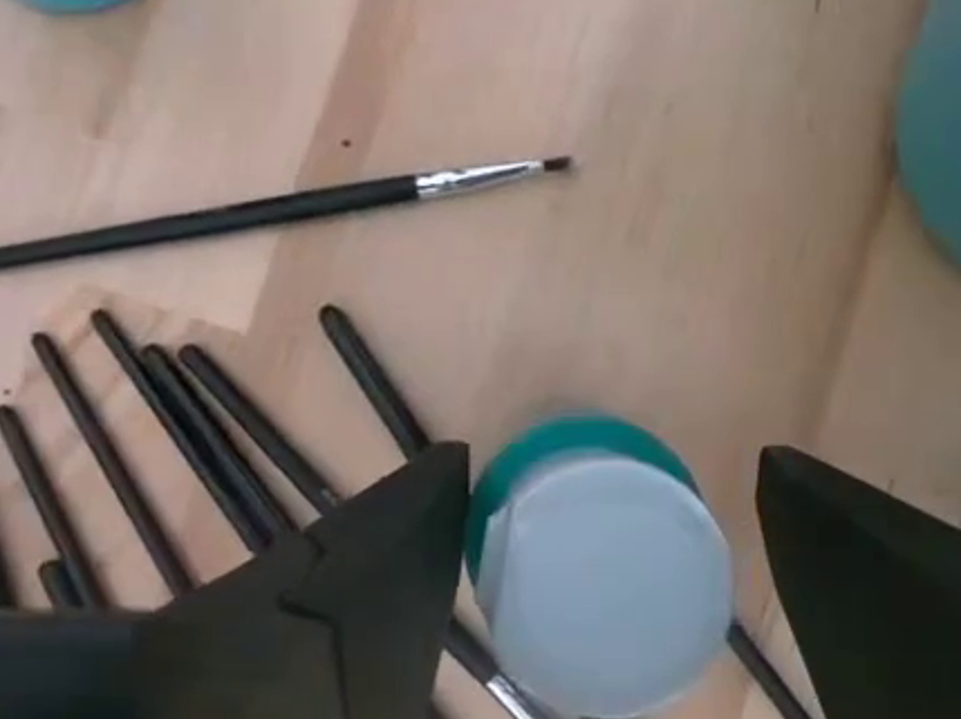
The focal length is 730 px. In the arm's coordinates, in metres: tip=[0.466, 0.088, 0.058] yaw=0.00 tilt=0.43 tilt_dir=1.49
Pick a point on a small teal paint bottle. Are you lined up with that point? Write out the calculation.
Small teal paint bottle: pixel (599, 565)
Spot straight below the gripper: (629, 473)
Error right in the picture ≈ -0.008 m
Error up in the picture ≈ -0.006 m
Picture right, in the arm's axes = (cos(yaw), sin(yaw)) = (cos(0.00), sin(0.00)) = (1.000, 0.000)
Picture up, in the arm's axes = (-sin(yaw), cos(yaw)) = (0.000, 1.000)
Move = error right * picture right + error up * picture up = -0.008 * (1.000, 0.000) + (-0.006) * (0.000, 1.000) = (-0.008, -0.006) m
Target = tip + move = (0.466, 0.088) + (-0.008, -0.006) = (0.458, 0.082) m
Distance to move = sqrt((-0.008)^2 + (-0.006)^2) = 0.010 m
Lined up (within 0.02 m)? 0.010 < 0.02, so yes
